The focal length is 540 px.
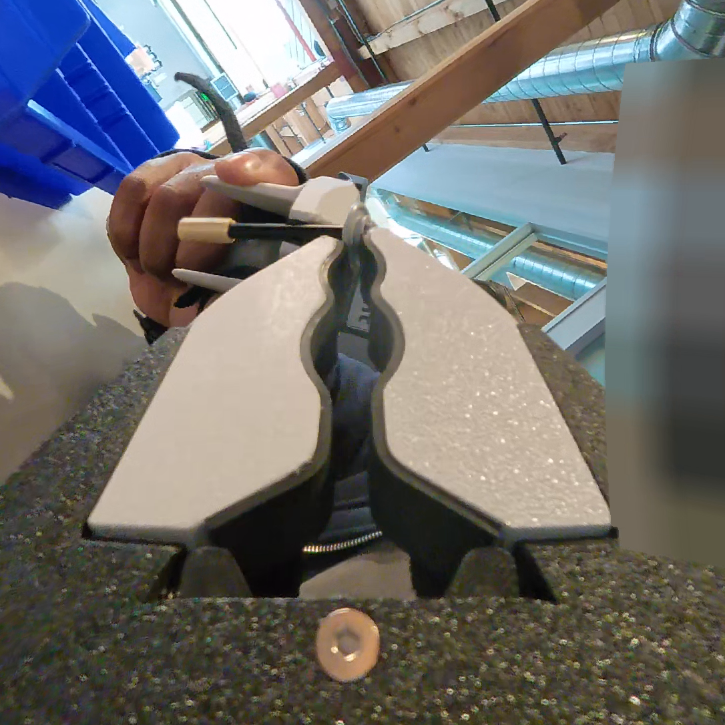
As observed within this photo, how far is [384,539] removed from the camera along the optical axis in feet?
1.21

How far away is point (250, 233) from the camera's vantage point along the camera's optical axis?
0.16 metres

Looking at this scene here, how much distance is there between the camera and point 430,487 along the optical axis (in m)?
0.07

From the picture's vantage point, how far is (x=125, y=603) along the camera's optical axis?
6.1cm

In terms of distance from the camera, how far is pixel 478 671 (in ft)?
0.17

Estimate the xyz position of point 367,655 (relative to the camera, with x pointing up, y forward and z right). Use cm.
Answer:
(-2.6, 5.6, 0.0)

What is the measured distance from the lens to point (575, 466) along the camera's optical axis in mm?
74

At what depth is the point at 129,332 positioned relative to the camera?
352 mm

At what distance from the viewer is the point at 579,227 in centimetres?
305.9

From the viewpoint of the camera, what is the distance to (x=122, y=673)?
5.3cm
